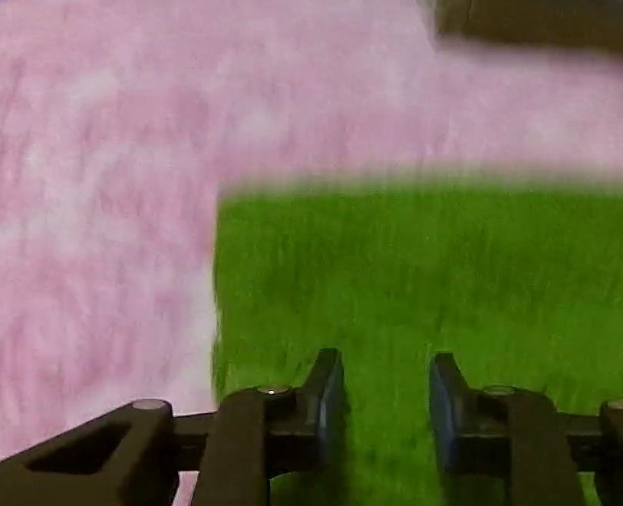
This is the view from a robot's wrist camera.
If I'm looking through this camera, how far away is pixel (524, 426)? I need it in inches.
3.5 in

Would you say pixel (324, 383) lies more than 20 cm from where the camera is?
no

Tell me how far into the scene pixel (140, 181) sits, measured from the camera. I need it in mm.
344 mm

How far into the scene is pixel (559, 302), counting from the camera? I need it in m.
0.204 m

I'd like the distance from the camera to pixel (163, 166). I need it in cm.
35.7 cm

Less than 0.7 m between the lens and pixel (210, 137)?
yes

